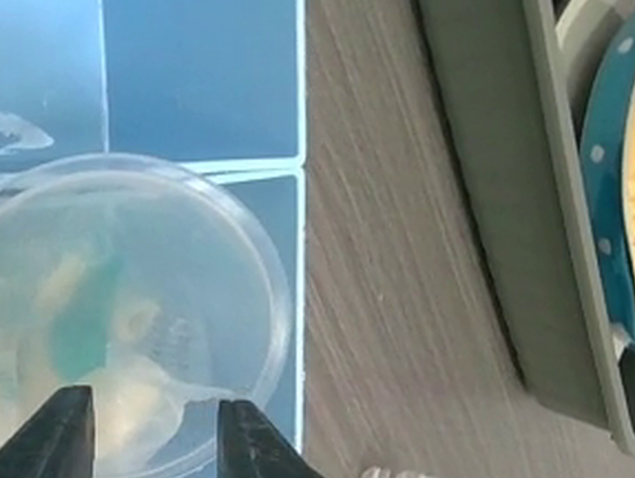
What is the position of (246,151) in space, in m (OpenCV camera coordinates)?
(-0.017, -0.021, 0.211)

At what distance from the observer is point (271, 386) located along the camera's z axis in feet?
0.605

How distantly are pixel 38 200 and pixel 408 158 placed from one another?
24.8cm

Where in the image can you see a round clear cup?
(122,304)

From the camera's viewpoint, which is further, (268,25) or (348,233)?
(348,233)

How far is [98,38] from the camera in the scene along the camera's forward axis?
0.781 feet

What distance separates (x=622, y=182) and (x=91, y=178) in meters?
0.286

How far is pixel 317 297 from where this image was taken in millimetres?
342

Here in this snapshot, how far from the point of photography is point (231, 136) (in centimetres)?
21.4

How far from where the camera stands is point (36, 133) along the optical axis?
22.5 centimetres

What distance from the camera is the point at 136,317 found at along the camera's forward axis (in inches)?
6.60

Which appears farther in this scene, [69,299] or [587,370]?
[587,370]

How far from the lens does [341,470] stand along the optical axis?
0.369m

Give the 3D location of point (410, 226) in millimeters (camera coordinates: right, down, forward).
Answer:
(39, -5, 391)

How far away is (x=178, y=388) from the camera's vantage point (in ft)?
0.560

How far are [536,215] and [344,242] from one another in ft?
0.301

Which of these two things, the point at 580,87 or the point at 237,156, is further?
the point at 580,87

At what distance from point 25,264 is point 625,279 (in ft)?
1.049
